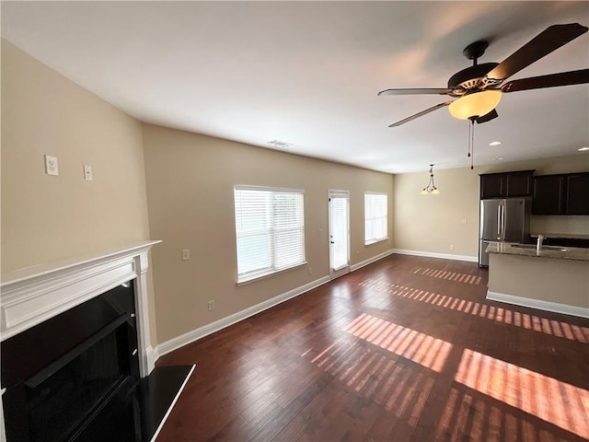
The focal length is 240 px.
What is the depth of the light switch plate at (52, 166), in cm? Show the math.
Edges: (50, 155), (52, 175)
Real size ≈ 12.8 cm
Size in the image = √((52 - 50)² + (175 - 155)²) = 20 px
Depth = focal length · real size / size in the image = 240 · 12.8 / 20 = 153.6 cm
